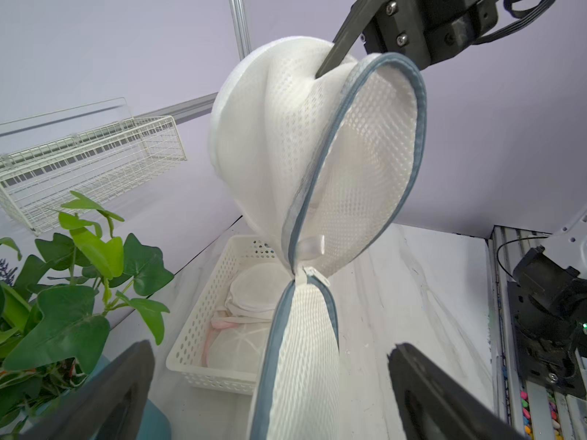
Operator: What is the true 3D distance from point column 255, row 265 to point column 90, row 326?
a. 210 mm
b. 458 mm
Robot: b. 458 mm
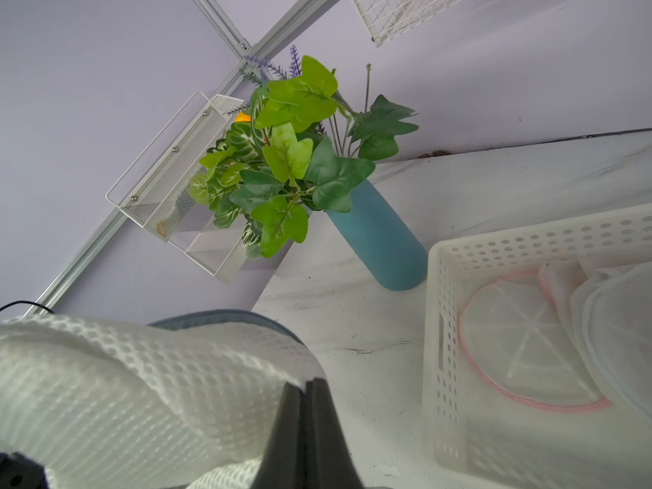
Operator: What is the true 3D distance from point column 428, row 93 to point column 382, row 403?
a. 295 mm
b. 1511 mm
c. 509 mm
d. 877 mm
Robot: c. 509 mm
